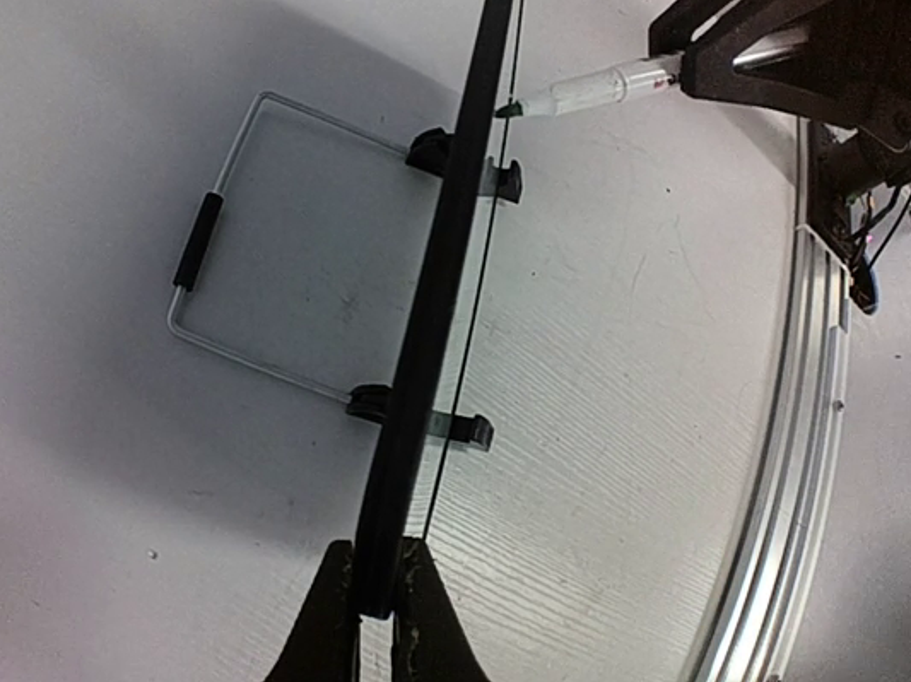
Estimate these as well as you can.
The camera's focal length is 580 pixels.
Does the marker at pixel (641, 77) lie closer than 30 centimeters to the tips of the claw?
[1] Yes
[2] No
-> 1
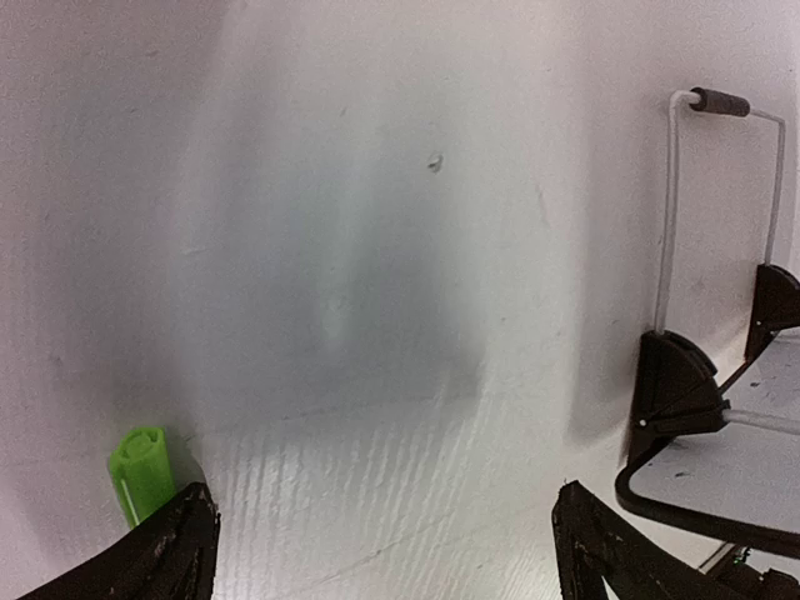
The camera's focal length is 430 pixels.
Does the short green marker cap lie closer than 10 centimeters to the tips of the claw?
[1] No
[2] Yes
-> 2
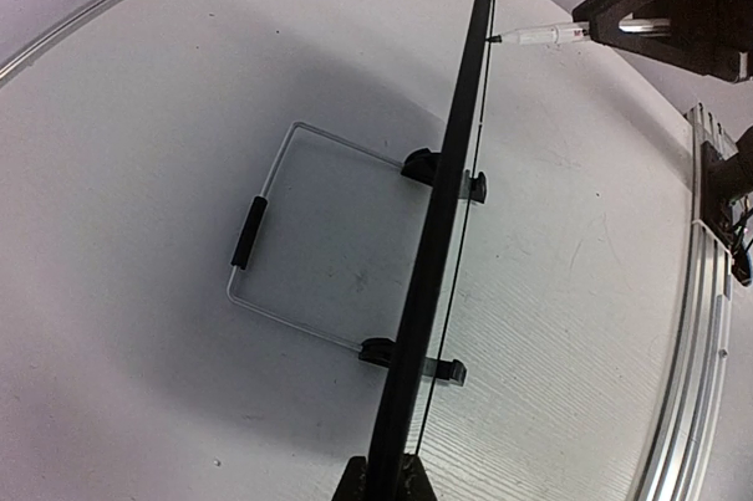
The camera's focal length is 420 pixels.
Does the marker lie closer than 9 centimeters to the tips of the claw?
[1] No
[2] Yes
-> 1
